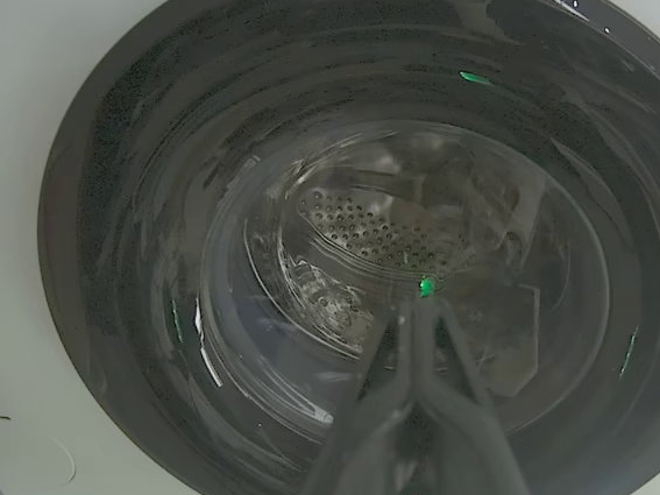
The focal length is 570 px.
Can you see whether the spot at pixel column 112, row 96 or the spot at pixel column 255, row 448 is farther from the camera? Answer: the spot at pixel column 255, row 448
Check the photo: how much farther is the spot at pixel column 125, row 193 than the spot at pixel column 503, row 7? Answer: 10.7 cm
